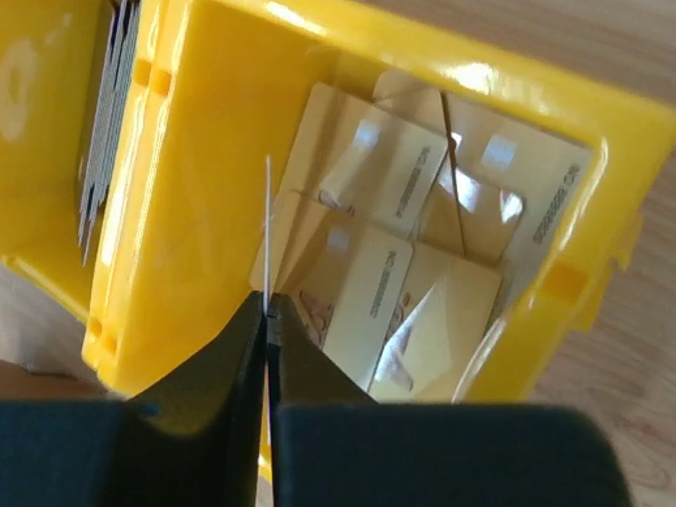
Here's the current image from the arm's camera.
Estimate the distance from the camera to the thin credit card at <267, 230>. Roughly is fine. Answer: 214 millimeters
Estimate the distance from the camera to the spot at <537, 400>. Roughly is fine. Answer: 196 millimeters
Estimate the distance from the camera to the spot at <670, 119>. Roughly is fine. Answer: 97 millimeters
